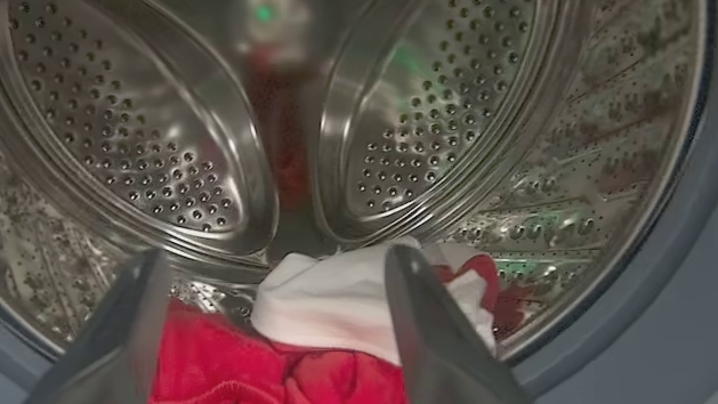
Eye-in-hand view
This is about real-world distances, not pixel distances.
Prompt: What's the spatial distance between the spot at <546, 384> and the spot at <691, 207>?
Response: approx 10.1 centimetres

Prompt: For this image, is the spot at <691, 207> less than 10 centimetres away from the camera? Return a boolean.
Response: false

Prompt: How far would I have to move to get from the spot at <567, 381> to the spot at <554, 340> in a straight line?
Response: 2.1 centimetres or so.

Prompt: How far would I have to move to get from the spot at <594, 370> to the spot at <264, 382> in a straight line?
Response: Around 15.0 centimetres, point to point.

